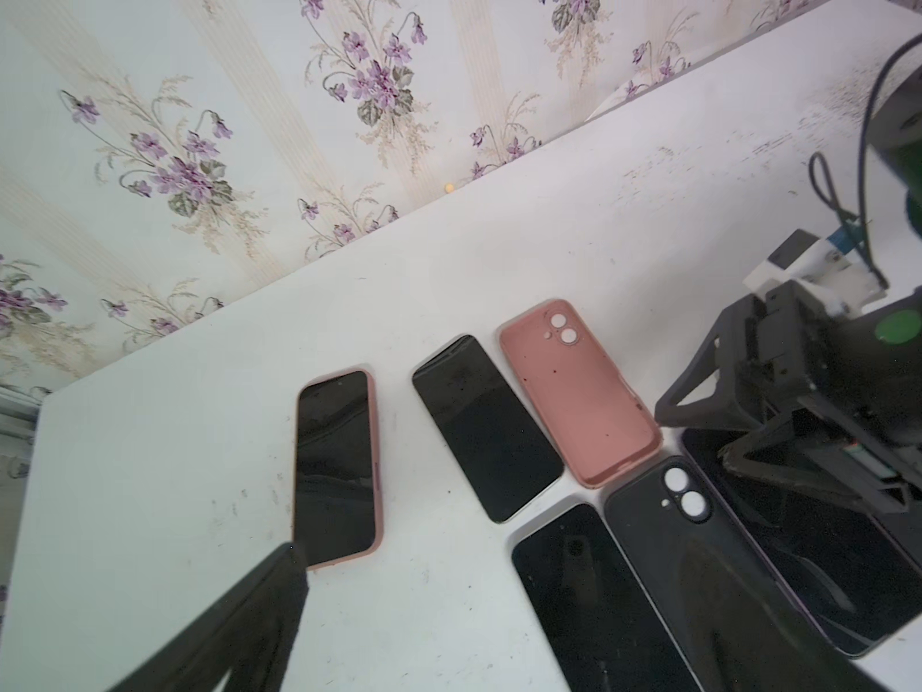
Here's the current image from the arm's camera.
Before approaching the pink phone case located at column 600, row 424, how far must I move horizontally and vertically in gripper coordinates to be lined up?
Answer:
right 8.5 cm, down 11.0 cm
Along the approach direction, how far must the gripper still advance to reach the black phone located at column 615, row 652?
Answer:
7.2 cm
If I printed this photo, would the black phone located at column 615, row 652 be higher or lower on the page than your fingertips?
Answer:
lower
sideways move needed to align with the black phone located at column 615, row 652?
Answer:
right 7.5 cm
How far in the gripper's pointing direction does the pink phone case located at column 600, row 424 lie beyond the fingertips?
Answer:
19.0 cm
